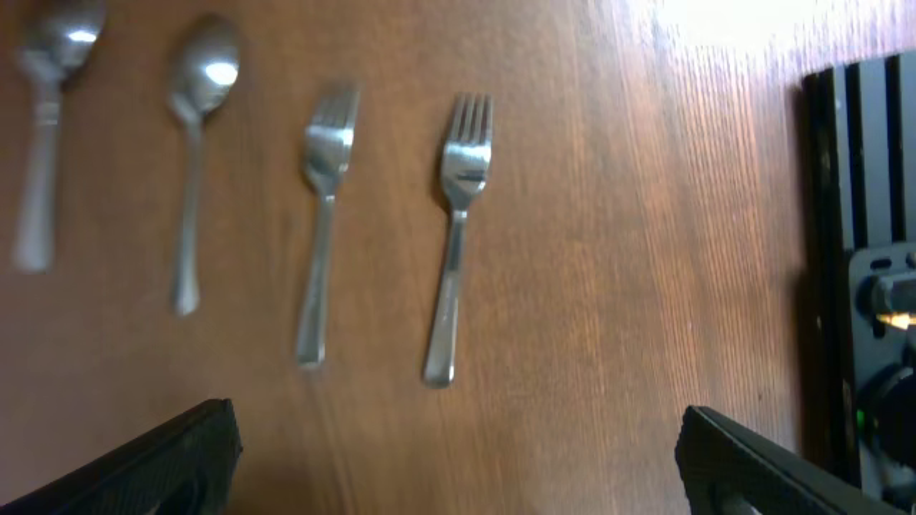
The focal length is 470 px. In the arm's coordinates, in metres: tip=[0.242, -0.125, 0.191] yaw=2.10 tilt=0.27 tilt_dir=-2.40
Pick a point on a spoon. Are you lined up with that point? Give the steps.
Spoon: pixel (62, 35)
Spot straight below the gripper: (474, 260)
Gap right in the picture ~ -0.253 m
Gap up in the picture ~ 0.136 m
Picture right, in the arm's axes = (cos(yaw), sin(yaw)) = (cos(2.10), sin(2.10)) = (-0.505, 0.863)
Picture up, in the arm's axes = (-sin(yaw), cos(yaw)) = (-0.863, -0.505)
Move = gap right * picture right + gap up * picture up = -0.253 * (-0.505, 0.863) + 0.136 * (-0.863, -0.505) = (0.010, -0.287) m
New position = tip + move = (0.242, -0.125) + (0.010, -0.287) = (0.252, -0.412) m
Distance to move = sqrt(0.010**2 + (-0.287)**2) = 0.287 m
Lined up (within 0.02 m)? 0.287 >= 0.02, so no
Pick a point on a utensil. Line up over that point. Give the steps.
Utensil: pixel (465, 155)
Spot straight below the gripper: (474, 260)
Gap right in the picture ~ -0.005 m
Gap up in the picture ~ 0.064 m
Picture right, in the arm's axes = (cos(yaw), sin(yaw)) = (cos(2.10), sin(2.10)) = (-0.505, 0.863)
Picture up, in the arm's axes = (-sin(yaw), cos(yaw)) = (-0.863, -0.505)
Move = gap right * picture right + gap up * picture up = -0.005 * (-0.505, 0.863) + 0.064 * (-0.863, -0.505) = (-0.053, -0.037) m
New position = tip + move = (0.242, -0.125) + (-0.053, -0.037) = (0.189, -0.162) m
Distance to move = sqrt((-0.053)**2 + (-0.037)**2) = 0.065 m
Lined up already (within 0.02 m)? 0.065 >= 0.02, so no
